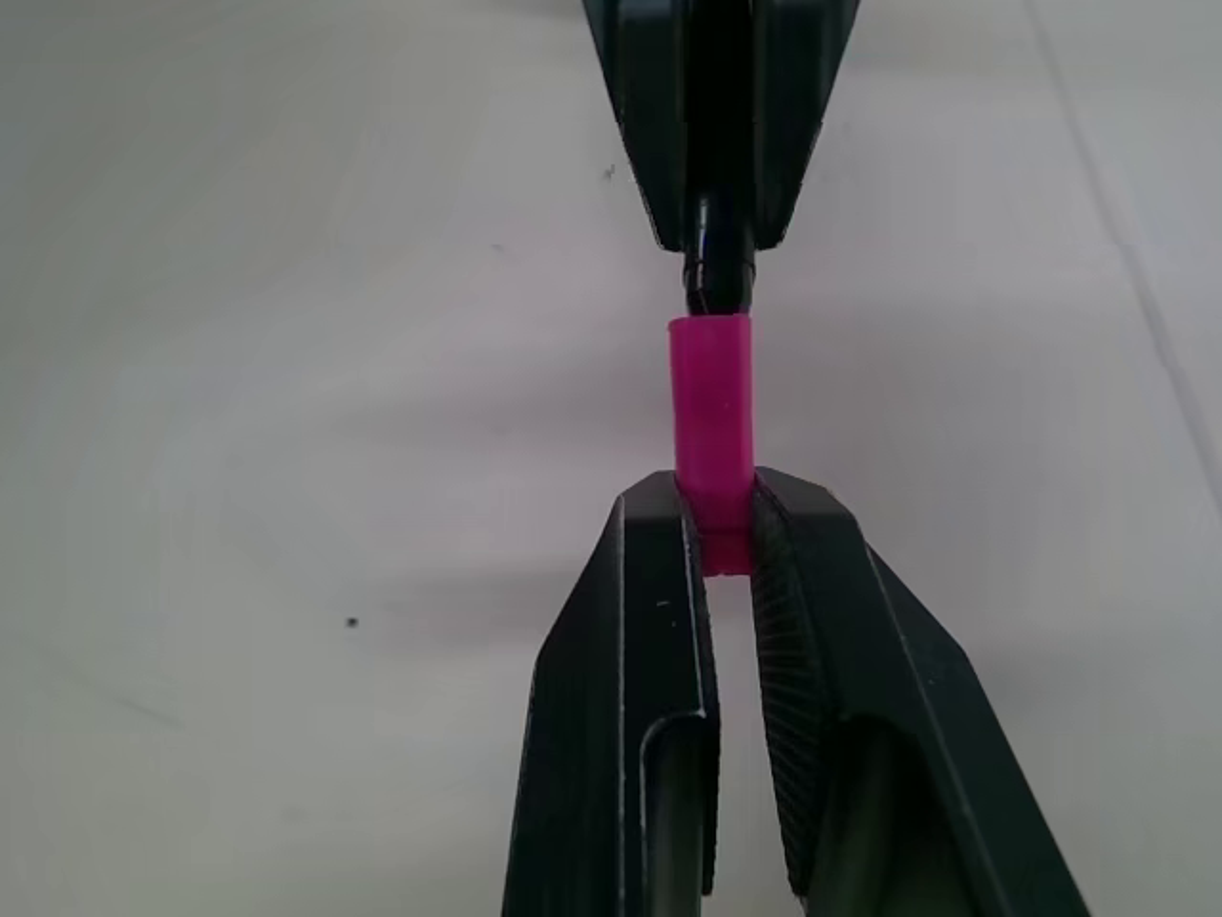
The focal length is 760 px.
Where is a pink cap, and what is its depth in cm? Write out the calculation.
Location: (713, 423)
Edge pixels: (709, 316), (717, 574)
Apparent span = sqrt((717 - 709)^2 + (574 - 316)^2) = 258 px
Actual span ≈ 3.1 cm
Depth = focal length * actual span / apparent span = 760 * 3.1 / 258 = 9.1 cm
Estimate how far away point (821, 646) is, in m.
0.063
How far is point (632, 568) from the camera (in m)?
0.071
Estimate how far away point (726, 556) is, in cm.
9.2
